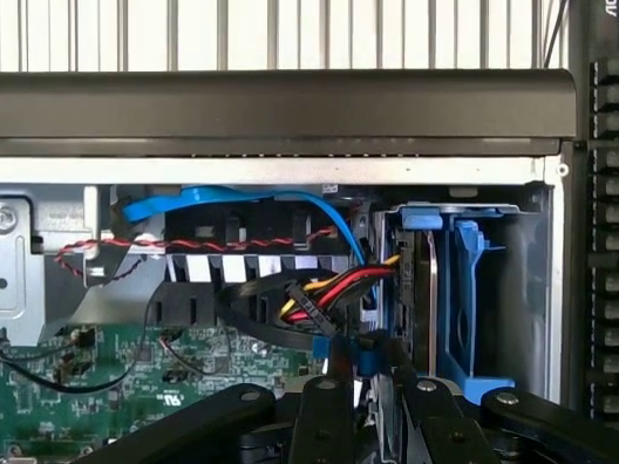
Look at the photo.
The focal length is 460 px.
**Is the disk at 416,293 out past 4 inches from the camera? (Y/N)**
Y

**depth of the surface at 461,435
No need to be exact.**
~3 inches

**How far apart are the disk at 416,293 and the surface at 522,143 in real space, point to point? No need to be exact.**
~3 inches

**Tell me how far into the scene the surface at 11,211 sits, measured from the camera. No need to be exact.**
~11 inches

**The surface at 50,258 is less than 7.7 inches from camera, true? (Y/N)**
N

